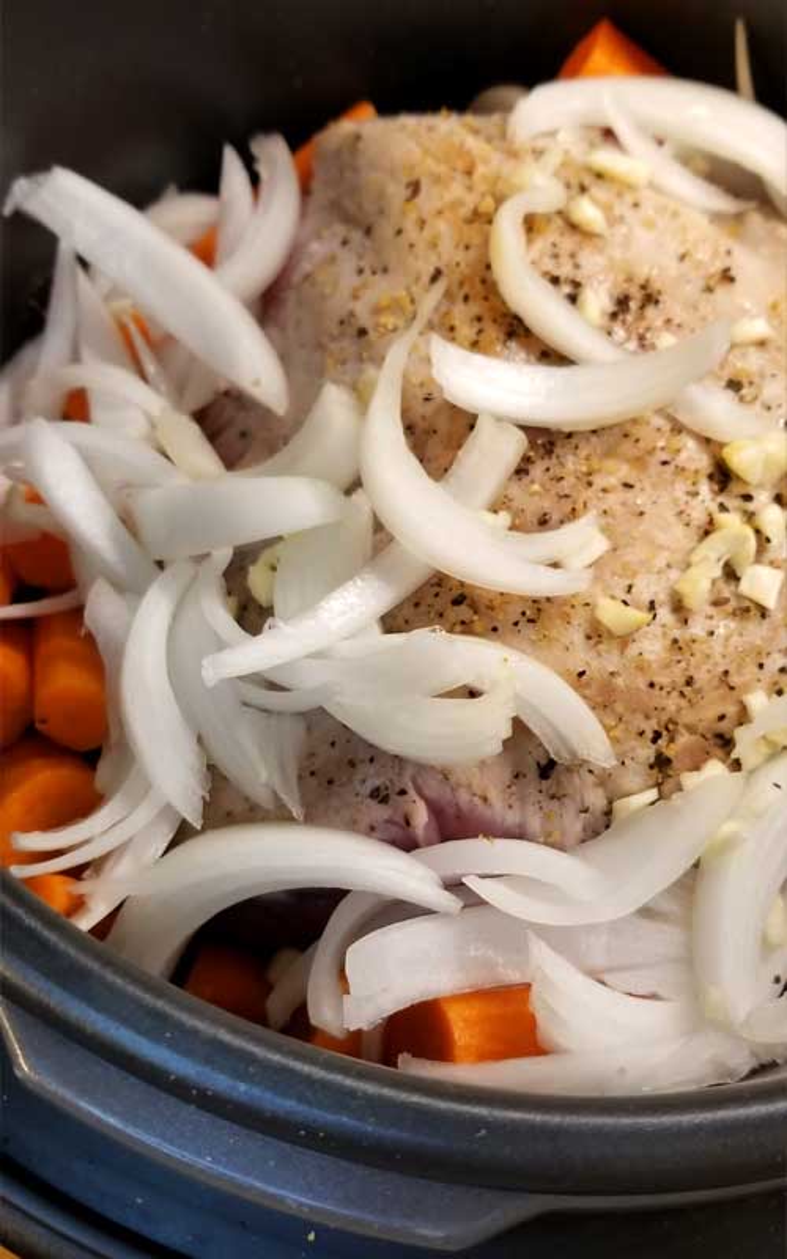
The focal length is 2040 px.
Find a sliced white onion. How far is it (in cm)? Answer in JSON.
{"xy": [606, 1069], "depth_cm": 40.2}
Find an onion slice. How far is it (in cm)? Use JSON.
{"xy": [255, 874], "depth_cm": 41.2}
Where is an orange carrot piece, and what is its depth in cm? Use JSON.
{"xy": [465, 1028], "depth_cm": 41.3}
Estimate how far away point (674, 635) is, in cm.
43.9
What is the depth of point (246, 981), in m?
0.47
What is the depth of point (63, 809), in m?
0.46
